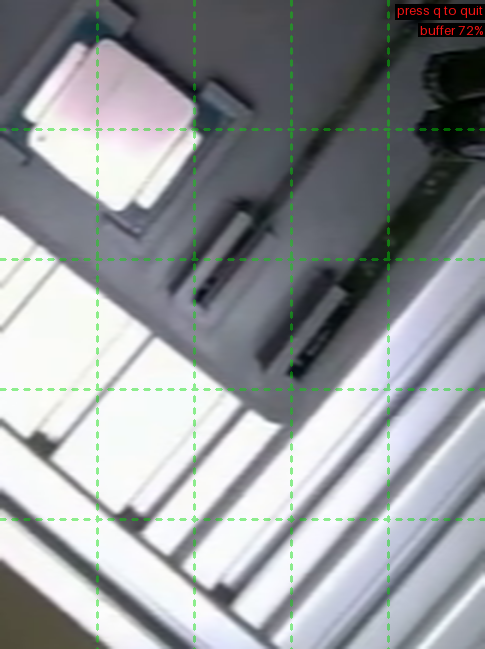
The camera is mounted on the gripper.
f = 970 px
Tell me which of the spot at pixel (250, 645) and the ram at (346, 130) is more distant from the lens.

the spot at pixel (250, 645)

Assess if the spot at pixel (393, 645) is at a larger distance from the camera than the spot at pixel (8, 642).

no

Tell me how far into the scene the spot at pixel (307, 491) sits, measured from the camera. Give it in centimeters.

33.9 centimeters

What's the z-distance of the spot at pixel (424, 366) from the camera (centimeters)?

33.2 centimeters

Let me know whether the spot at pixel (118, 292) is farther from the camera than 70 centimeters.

no

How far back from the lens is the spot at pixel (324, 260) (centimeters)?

31.0 centimeters

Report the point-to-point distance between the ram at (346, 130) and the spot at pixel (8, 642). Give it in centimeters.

109.3 centimeters

